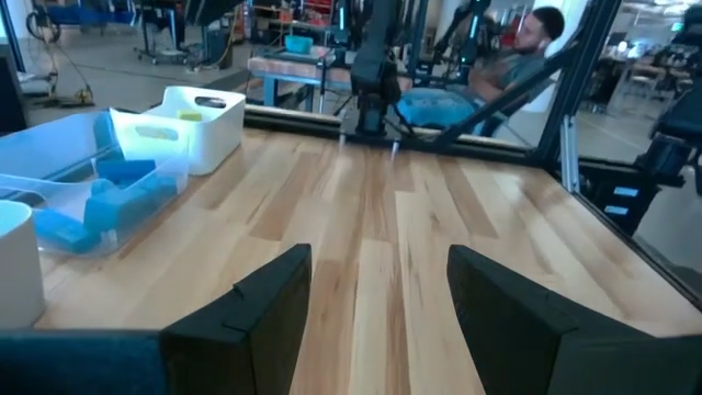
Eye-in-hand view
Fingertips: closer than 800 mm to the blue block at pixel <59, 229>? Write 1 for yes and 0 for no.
1

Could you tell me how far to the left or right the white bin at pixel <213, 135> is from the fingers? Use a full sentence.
The lateral move that lines the hand up with the white bin at pixel <213, 135> is 207 mm left.

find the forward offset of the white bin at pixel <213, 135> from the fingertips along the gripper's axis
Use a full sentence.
The remaining forward travel before the fingers are even with the white bin at pixel <213, 135> is 397 mm.

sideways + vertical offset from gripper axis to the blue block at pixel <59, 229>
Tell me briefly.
You'd move 271 mm left and 74 mm down.

